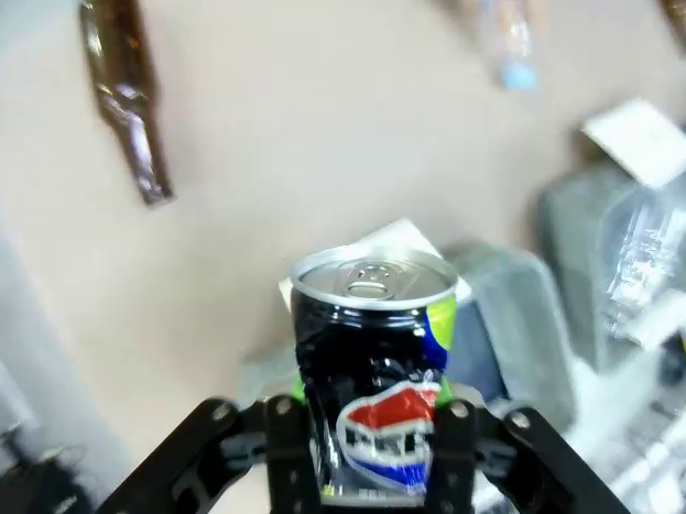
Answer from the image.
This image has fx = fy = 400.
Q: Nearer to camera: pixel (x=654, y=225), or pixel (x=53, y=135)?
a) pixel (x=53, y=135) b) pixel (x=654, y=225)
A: a
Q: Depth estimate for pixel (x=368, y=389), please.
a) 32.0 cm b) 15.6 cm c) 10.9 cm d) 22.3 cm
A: c
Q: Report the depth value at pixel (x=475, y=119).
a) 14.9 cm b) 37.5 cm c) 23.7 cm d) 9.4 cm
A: b
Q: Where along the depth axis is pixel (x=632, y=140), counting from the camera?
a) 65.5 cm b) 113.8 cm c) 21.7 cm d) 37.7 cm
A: d
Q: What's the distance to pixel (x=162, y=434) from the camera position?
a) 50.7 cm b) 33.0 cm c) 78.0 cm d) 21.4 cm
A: b
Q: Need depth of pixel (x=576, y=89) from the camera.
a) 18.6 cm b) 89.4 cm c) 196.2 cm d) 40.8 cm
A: d
